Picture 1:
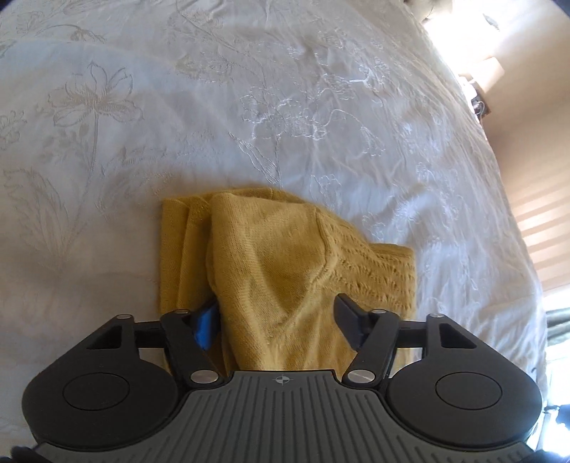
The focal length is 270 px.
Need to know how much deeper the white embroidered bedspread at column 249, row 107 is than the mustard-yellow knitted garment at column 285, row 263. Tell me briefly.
Depth difference is 43 millimetres.
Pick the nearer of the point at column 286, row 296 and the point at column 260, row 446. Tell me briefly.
The point at column 260, row 446 is in front.
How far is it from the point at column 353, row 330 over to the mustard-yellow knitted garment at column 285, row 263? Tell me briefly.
Roughly 63 millimetres in a straight line.
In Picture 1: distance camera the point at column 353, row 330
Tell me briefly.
Roughly 108 millimetres from the viewpoint.
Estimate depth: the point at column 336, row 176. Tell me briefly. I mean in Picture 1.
Somewhere near 233 millimetres.
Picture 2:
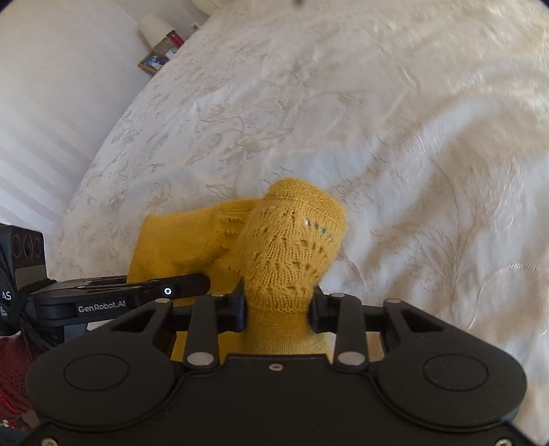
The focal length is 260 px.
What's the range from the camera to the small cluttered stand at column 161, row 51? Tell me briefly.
1290 millimetres, roughly.
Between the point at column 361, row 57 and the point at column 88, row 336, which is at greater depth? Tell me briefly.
That would be the point at column 361, row 57.
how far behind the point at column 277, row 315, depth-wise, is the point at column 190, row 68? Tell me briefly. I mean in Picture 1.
About 34 millimetres further away.
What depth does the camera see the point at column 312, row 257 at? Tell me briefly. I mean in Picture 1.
Depth: 165 millimetres.
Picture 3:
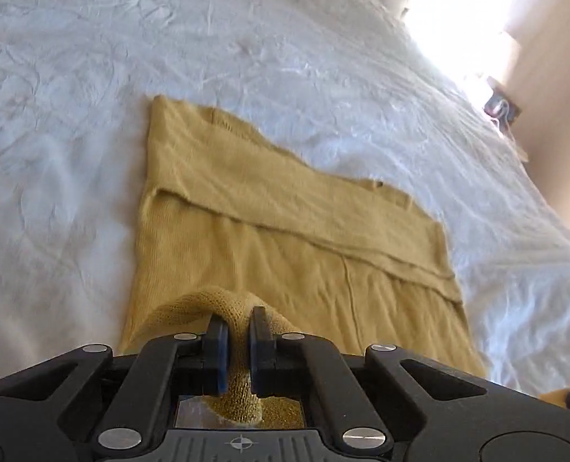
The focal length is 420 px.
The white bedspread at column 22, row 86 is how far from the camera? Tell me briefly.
Close to 315 millimetres.
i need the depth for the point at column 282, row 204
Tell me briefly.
About 410 millimetres from the camera.
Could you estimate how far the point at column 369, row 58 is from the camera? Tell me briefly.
Roughly 1071 millimetres from the viewpoint.
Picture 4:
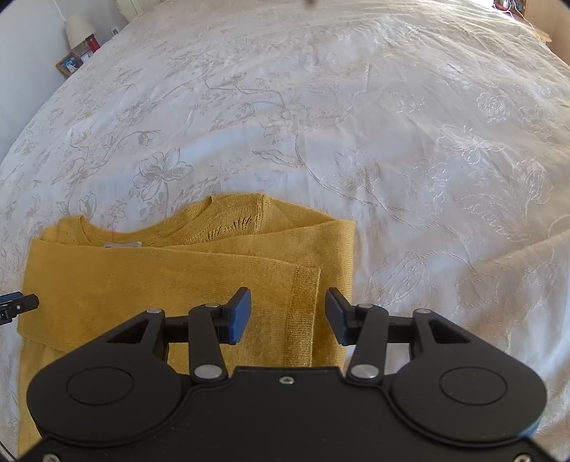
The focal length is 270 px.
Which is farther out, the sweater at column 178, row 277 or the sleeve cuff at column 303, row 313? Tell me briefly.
Farther: the sweater
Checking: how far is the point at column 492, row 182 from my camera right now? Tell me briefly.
179 millimetres, roughly.
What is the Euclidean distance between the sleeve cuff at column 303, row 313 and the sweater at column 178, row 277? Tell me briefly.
The distance is about 101 millimetres.
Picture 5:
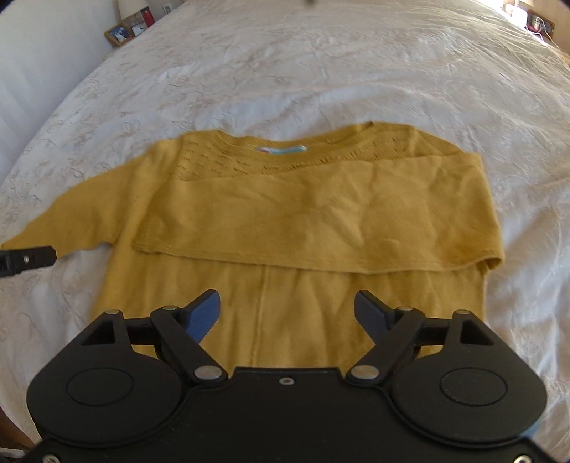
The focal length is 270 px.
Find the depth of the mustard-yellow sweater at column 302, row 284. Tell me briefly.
Maybe 211 millimetres.
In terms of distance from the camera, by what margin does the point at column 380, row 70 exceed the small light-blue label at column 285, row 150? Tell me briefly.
By about 60 millimetres.
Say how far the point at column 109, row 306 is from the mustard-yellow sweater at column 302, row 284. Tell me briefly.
I get 206 millimetres.
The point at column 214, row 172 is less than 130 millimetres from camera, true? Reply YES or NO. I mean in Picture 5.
NO.
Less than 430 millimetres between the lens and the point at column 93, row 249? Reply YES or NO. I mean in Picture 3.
YES.
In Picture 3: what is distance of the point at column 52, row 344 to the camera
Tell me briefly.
About 206 millimetres.
